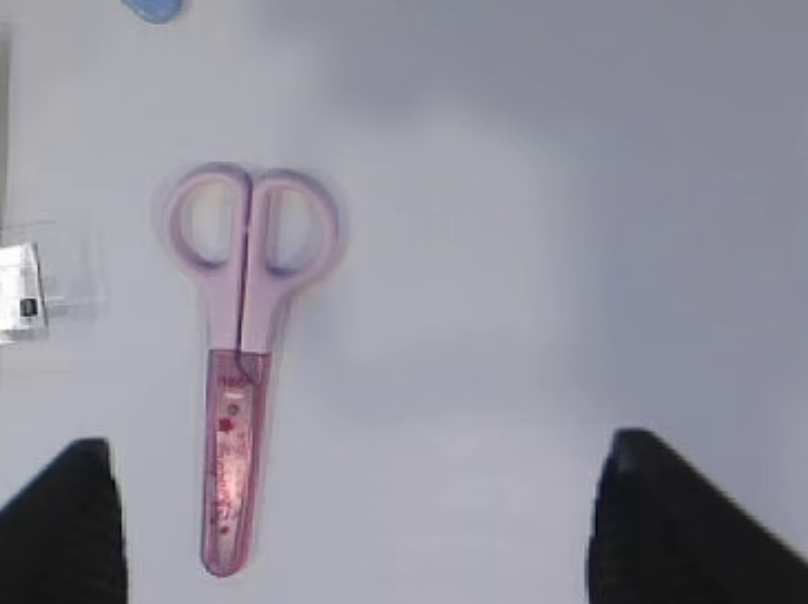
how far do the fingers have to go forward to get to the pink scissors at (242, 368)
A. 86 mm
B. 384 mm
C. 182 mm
C
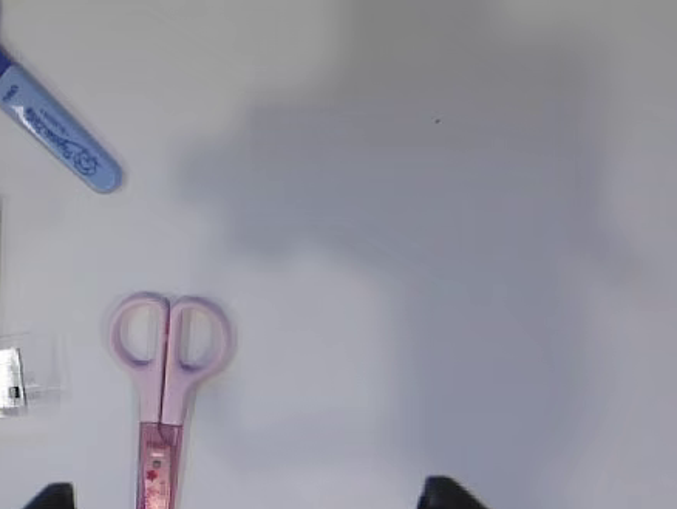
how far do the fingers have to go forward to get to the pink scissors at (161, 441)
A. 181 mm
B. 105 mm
A
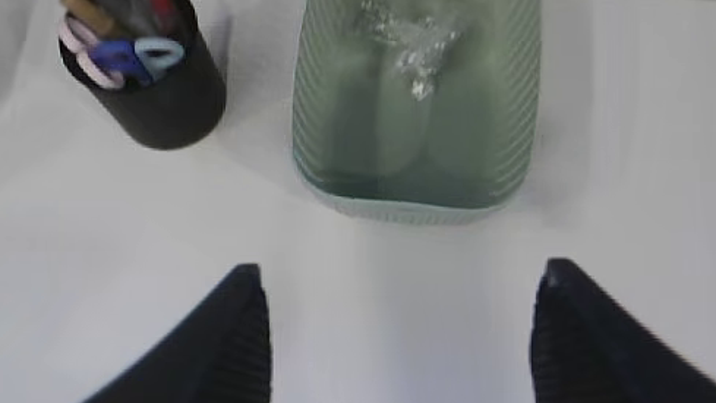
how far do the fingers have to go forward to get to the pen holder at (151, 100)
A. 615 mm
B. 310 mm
B
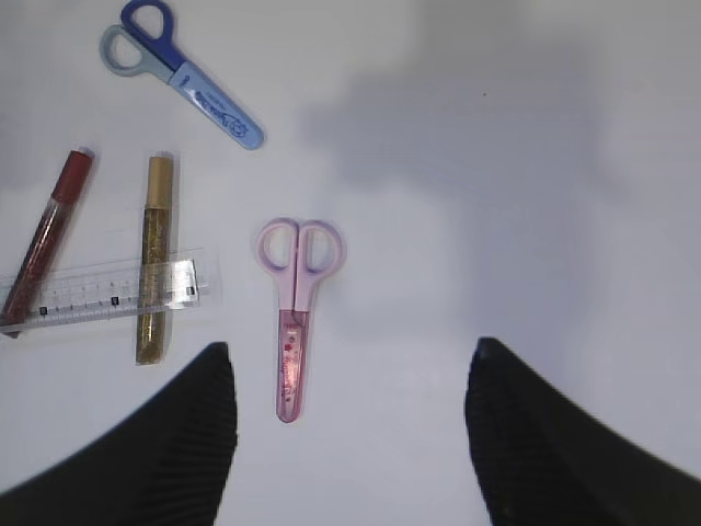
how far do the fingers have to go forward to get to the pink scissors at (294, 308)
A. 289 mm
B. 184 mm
B
